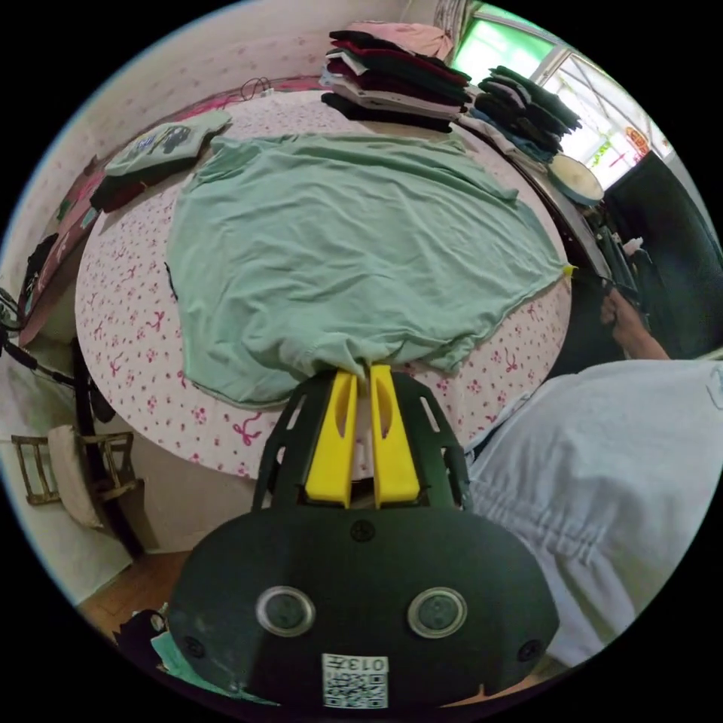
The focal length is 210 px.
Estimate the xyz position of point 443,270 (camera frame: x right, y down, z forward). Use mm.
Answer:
(109, -131, 263)

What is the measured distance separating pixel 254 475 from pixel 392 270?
0.28m

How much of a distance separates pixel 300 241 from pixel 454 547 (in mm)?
301

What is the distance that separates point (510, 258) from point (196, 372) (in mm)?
506

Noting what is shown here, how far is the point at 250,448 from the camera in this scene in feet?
0.61

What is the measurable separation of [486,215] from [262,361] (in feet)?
1.55

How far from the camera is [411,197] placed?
28.5 cm

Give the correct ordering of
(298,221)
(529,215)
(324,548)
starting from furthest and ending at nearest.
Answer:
(529,215) → (298,221) → (324,548)

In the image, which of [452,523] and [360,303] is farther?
[360,303]

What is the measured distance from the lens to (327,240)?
240 mm

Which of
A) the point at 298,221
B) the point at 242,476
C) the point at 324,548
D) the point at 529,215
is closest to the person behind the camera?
the point at 324,548

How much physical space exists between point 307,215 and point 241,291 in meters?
0.14

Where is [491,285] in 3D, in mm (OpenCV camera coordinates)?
(195, -125, 278)

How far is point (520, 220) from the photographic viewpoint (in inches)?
13.80

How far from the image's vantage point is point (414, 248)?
0.855ft

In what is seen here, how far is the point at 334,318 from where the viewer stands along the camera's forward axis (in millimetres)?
221

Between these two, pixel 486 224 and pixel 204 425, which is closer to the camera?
pixel 204 425

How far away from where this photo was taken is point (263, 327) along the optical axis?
205 millimetres

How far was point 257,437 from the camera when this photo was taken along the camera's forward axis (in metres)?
0.19

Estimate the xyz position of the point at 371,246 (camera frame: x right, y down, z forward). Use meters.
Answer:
(0.009, -0.154, 0.249)

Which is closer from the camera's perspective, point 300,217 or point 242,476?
point 242,476

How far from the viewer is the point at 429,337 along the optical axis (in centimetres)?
22.2

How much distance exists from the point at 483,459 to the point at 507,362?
0.14 meters
